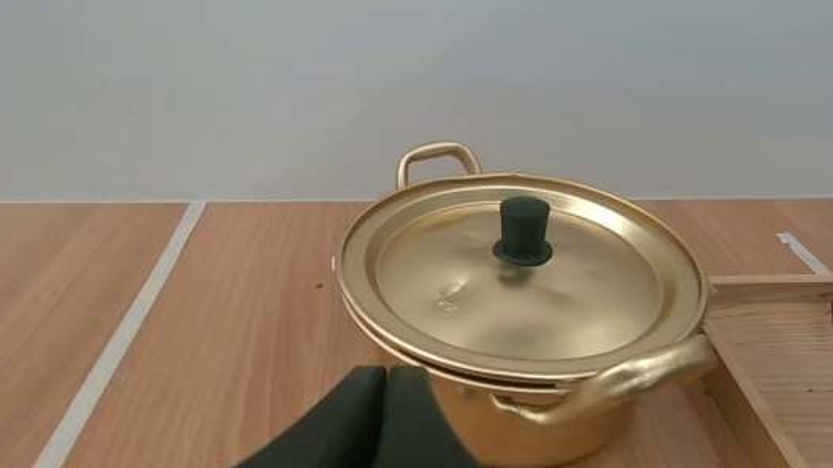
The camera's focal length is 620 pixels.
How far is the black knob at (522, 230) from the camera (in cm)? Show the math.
True size ≈ 3.2 cm
Edges: (522, 197), (522, 267)
Apparent size = 267 - 197 = 70 px
Depth = focal length · true size / apparent size = 620 · 3.2 / 70 = 28.3 cm
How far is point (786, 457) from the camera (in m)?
0.25
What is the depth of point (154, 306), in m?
0.37
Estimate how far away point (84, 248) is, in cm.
42.1
